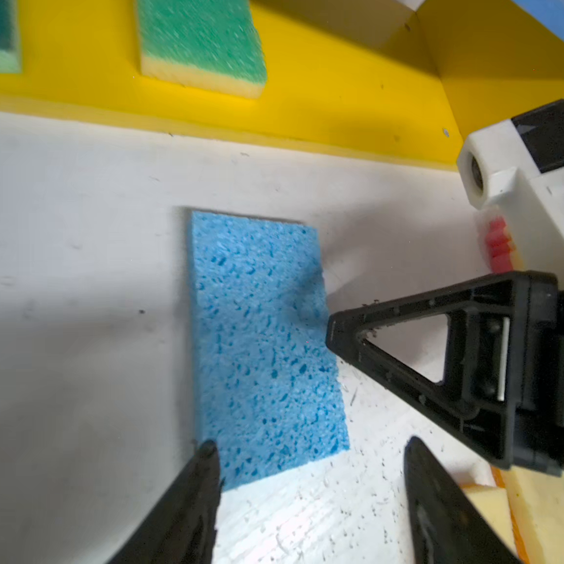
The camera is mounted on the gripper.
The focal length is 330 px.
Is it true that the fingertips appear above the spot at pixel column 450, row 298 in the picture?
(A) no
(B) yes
A
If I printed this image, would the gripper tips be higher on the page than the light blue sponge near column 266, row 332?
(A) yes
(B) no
B
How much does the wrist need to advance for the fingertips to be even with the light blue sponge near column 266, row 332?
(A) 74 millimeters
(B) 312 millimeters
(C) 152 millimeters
A
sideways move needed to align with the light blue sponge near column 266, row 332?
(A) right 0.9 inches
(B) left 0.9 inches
B
